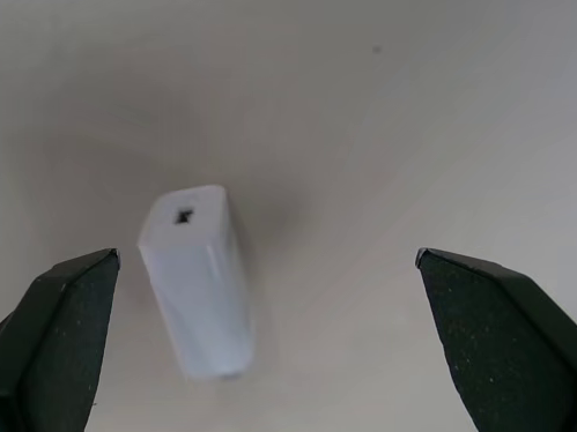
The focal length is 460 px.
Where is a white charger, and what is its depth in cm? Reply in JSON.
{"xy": [197, 296], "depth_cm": 11.1}
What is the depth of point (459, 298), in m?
0.088
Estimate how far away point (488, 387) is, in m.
0.078
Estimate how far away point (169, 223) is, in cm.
11.6
